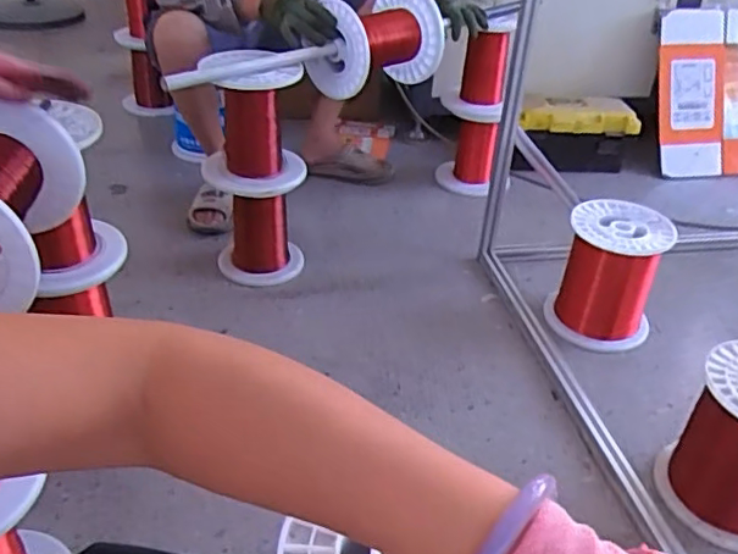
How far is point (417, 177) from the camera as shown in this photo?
76.82 inches

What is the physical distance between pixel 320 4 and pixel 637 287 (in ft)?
2.698

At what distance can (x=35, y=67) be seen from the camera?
83.8 cm

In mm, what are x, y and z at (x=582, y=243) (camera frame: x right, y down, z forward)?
(401, -63, 1289)

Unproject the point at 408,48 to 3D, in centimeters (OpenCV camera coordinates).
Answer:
(8.4, -49.3, 147.8)

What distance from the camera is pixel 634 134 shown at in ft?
6.391

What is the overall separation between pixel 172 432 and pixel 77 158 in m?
0.702

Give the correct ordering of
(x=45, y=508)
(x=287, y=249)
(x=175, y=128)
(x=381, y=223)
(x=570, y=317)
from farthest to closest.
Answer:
(x=175, y=128)
(x=381, y=223)
(x=287, y=249)
(x=570, y=317)
(x=45, y=508)

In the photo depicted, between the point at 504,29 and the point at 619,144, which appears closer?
the point at 504,29

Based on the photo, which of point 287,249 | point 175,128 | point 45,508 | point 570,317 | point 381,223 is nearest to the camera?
point 45,508

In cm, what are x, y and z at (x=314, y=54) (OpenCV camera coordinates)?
(-11.1, -45.2, 139.3)

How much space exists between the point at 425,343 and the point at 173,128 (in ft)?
3.639

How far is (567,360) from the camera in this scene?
4.381ft

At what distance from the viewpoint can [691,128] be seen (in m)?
2.020

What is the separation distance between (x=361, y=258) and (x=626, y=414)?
661 mm

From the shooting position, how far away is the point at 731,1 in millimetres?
2013

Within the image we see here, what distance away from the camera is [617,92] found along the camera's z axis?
2.088 meters

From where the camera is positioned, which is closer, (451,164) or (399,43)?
(399,43)

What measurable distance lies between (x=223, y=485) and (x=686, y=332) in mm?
1310

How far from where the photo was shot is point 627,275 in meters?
1.265

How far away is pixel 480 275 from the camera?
152.9 centimetres

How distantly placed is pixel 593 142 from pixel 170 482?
145.3cm

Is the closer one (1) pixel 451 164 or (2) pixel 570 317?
(2) pixel 570 317
